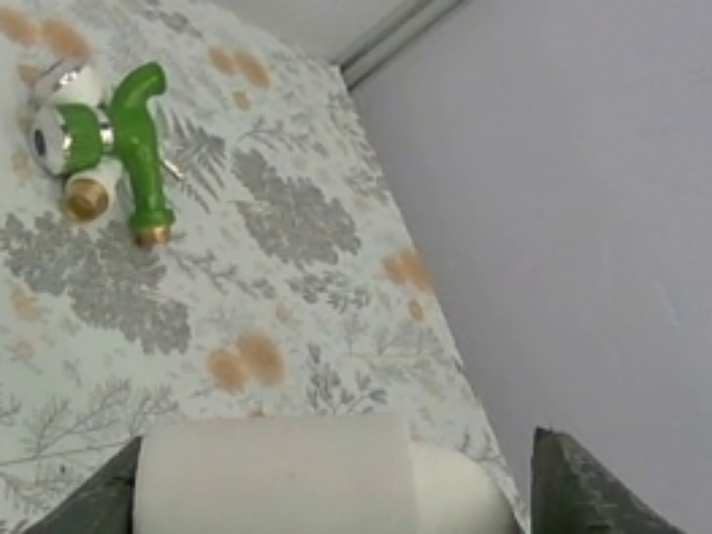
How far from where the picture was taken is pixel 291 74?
37.11 inches

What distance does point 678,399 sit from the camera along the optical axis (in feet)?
2.79

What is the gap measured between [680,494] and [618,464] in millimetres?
57

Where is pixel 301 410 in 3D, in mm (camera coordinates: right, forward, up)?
(-35, 683, -93)

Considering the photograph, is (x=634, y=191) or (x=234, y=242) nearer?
(x=234, y=242)

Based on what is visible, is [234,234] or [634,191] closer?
[234,234]

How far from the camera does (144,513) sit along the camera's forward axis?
0.389 ft

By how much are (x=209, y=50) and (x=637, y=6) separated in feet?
1.20

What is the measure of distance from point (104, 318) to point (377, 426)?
1.565 feet

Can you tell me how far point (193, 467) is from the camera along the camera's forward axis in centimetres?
12.1

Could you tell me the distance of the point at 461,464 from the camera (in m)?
0.13

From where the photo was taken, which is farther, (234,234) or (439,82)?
(439,82)

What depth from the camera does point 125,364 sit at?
1.896ft

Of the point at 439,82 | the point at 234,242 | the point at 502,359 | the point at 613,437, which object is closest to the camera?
the point at 234,242

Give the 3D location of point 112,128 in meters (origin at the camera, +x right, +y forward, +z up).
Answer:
(-0.139, 0.615, 0.078)

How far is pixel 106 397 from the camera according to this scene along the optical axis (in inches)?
21.80

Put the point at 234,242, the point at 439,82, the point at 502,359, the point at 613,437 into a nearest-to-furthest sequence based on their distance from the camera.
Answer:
the point at 234,242, the point at 613,437, the point at 502,359, the point at 439,82

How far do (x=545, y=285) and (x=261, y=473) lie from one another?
0.83 m

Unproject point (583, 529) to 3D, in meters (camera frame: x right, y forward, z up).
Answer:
(0.025, 0.113, -0.028)

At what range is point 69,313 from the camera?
0.56 meters

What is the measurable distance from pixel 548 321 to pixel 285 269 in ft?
0.91

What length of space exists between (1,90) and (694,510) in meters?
0.60

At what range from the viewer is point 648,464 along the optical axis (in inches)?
33.77
